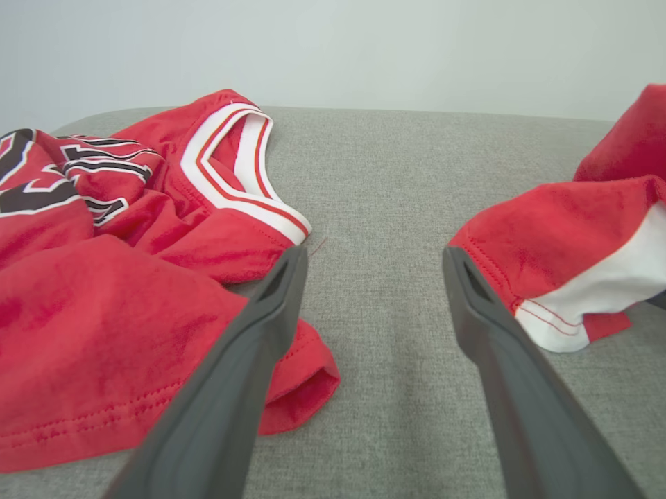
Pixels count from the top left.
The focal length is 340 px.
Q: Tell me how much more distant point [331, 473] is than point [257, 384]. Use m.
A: 0.041
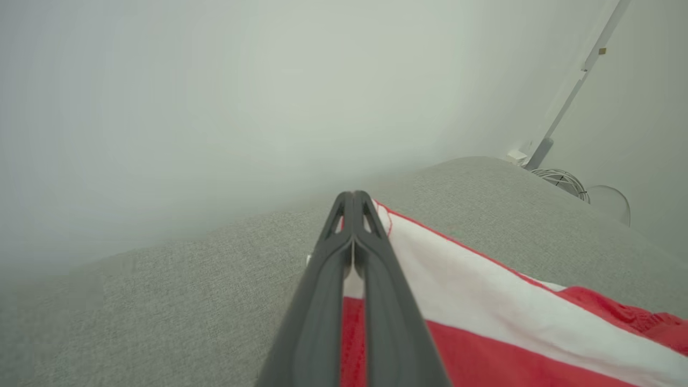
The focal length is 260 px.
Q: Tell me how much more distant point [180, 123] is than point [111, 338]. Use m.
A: 0.136
